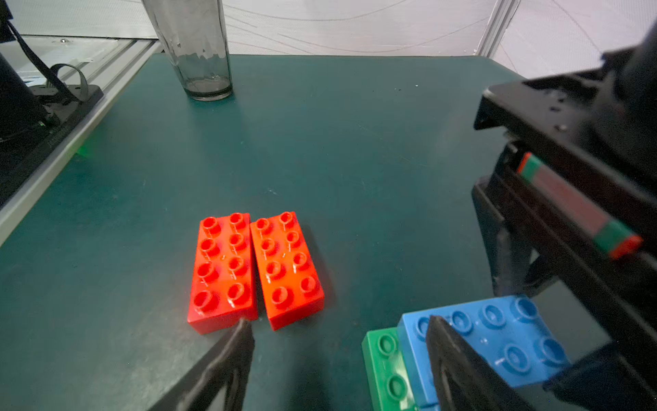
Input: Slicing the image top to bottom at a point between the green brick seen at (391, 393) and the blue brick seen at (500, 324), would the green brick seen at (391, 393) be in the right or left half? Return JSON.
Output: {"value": "left"}
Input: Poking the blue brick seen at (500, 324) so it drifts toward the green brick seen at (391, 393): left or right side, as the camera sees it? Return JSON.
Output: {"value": "right"}
